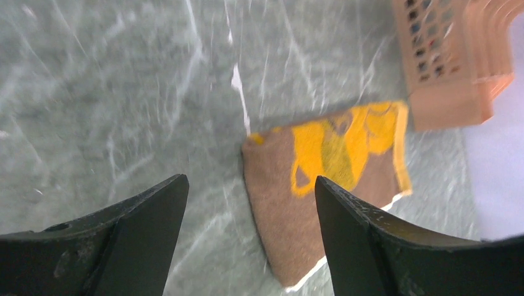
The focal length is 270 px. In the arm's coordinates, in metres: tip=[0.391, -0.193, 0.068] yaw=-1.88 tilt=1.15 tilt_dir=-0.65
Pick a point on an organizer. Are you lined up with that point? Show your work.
Organizer: at (453, 34)
Where the gripper would land, going straight down: (201, 182)
Gap right in the image: about 0.343 m
Gap up in the image: about 0.217 m
Image right, in the arm's axes = (cos(yaw), sin(yaw)) = (cos(-1.88), sin(-1.88)) = (-0.304, -0.953)
Image up, in the arm's axes = (-sin(yaw), cos(yaw)) = (0.953, -0.304)
Move = gap right * image right + gap up * image up = 0.343 * (-0.304, -0.953) + 0.217 * (0.953, -0.304) = (0.103, -0.393) m
Goal = tip + move = (0.391, -0.193) + (0.103, -0.393) = (0.494, -0.586) m
Distance to move = sqrt(0.103^2 + (-0.393)^2) = 0.406 m
Lined up (within 0.02 m)? 0.406 >= 0.02, so no
